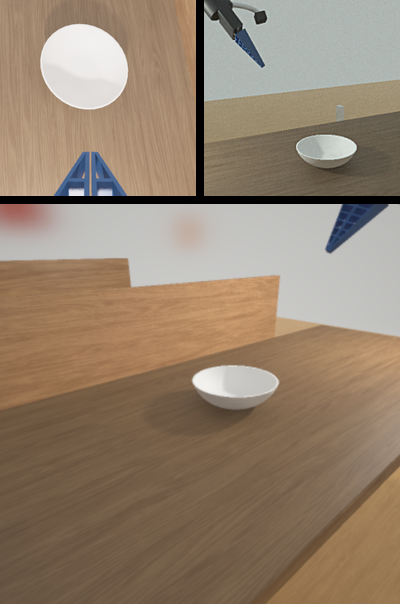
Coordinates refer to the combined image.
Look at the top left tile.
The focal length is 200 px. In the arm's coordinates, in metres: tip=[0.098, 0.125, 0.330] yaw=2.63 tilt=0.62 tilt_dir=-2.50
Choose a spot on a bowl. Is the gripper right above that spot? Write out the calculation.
Bowl: at (84, 66)
Going straight down, the gripper lands at: (49, 149)
Error right in the picture ≈ 0.064 m
Error up in the picture ≈ 0.164 m
Picture right, in the arm's axes = (cos(yaw), sin(yaw)) = (cos(2.63), sin(2.63)) = (-0.872, 0.490)
Picture up, in the arm's axes = (-sin(yaw), cos(yaw)) = (-0.490, -0.872)
Move = error right × picture right + error up × picture up = 0.064 × (-0.872, 0.490) + 0.164 × (-0.490, -0.872) = (-0.136, -0.112) m
Target = tip + move = (0.098, 0.125) + (-0.136, -0.112) = (-0.038, 0.013) m
Distance to move = √((-0.136)² + (-0.112)²) = 0.176 m
Lined up (within 0.02 m)? 0.176 ≥ 0.02, so no
